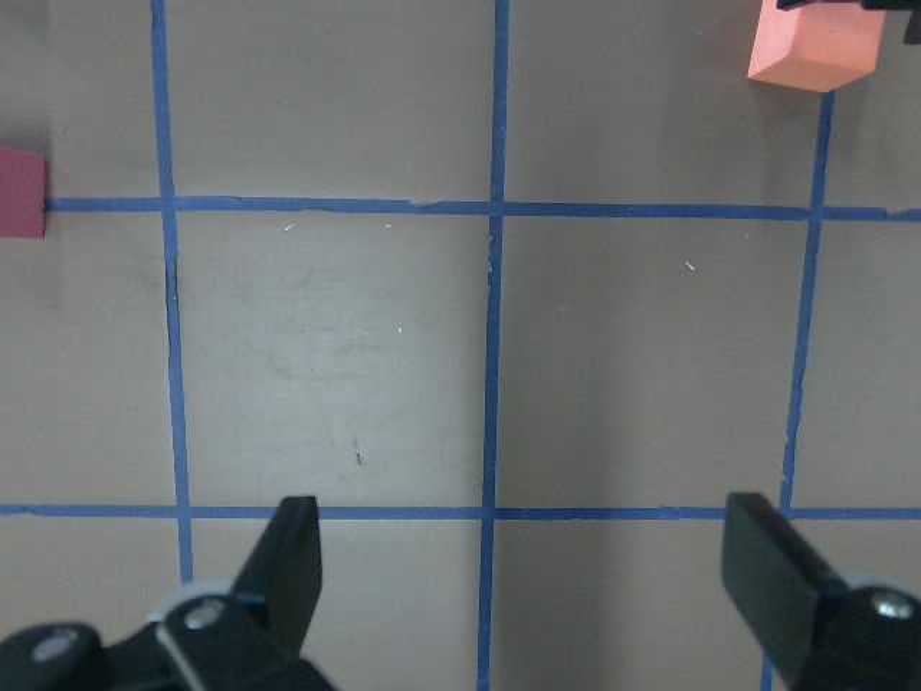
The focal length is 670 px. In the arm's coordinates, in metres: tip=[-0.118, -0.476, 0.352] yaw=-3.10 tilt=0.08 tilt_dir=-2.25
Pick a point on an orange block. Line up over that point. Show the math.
Orange block: pixel (820, 46)
Going straight down, the gripper lands at: (474, 325)
Gap right in the picture ≈ 0.222 m
Gap up in the picture ≈ 0.183 m
Picture right, in the arm's axes = (cos(yaw), sin(yaw)) = (cos(-3.10), sin(-3.10)) = (-0.999, -0.042)
Picture up, in the arm's axes = (-sin(yaw), cos(yaw)) = (0.042, -0.999)
Move = gap right × picture right + gap up × picture up = 0.222 × (-0.999, -0.042) + 0.183 × (0.042, -0.999) = (-0.214, -0.192) m
Target = tip + move = (-0.118, -0.476) + (-0.214, -0.192) = (-0.332, -0.668) m
Distance to move = √((-0.214)² + (-0.192)²) = 0.288 m
Lined up to begin with (within 0.02 m)? 0.288 ≥ 0.02, so no
